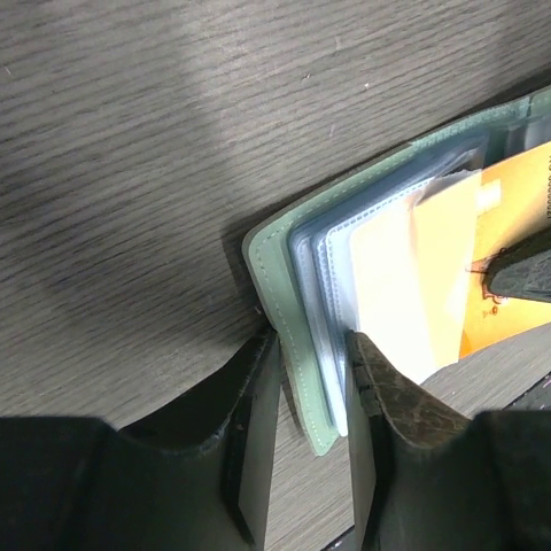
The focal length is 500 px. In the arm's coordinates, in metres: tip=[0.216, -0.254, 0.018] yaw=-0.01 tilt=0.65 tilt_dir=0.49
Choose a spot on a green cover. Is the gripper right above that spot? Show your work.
Green cover: at (273, 264)
Going straight down, the gripper lands at: (307, 337)
Error right in the picture ≈ -0.009 m
Error up in the picture ≈ 0.029 m
Picture right, in the arm's axes = (cos(yaw), sin(yaw)) = (cos(-0.01), sin(-0.01)) = (1.000, -0.010)
Picture up, in the arm's axes = (-sin(yaw), cos(yaw)) = (0.010, 1.000)
Move = error right × picture right + error up × picture up = -0.009 × (1.000, -0.010) + 0.029 × (0.010, 1.000) = (-0.009, 0.029) m
New position = tip + move = (0.216, -0.254) + (-0.009, 0.029) = (0.207, -0.225) m
Distance to move = √((-0.009)² + 0.029²) = 0.030 m
Lined up (within 0.02 m)? 0.030 ≥ 0.02, so no
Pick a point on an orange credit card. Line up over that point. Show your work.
Orange credit card: at (520, 208)
Going straight down, the gripper lands at: (307, 337)
Error right in the picture ≈ 0.072 m
Error up in the picture ≈ 0.030 m
Picture right, in the arm's axes = (cos(yaw), sin(yaw)) = (cos(-0.01), sin(-0.01)) = (1.000, -0.010)
Picture up, in the arm's axes = (-sin(yaw), cos(yaw)) = (0.010, 1.000)
Move = error right × picture right + error up × picture up = 0.072 × (1.000, -0.010) + 0.030 × (0.010, 1.000) = (0.072, 0.029) m
New position = tip + move = (0.216, -0.254) + (0.072, 0.029) = (0.288, -0.225) m
Distance to move = √(0.072² + 0.029²) = 0.078 m
Lined up before the move (within 0.02 m)? 0.078 ≥ 0.02, so no
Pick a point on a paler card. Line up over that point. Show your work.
Paler card: at (383, 299)
Going straight down, the gripper lands at: (307, 337)
Error right in the picture ≈ 0.026 m
Error up in the picture ≈ 0.006 m
Picture right, in the arm's axes = (cos(yaw), sin(yaw)) = (cos(-0.01), sin(-0.01)) = (1.000, -0.010)
Picture up, in the arm's axes = (-sin(yaw), cos(yaw)) = (0.010, 1.000)
Move = error right × picture right + error up × picture up = 0.026 × (1.000, -0.010) + 0.006 × (0.010, 1.000) = (0.026, 0.006) m
New position = tip + move = (0.216, -0.254) + (0.026, 0.006) = (0.242, -0.248) m
Distance to move = √(0.026² + 0.006²) = 0.027 m
Lined up before the move (within 0.02 m)? 0.027 ≥ 0.02, so no
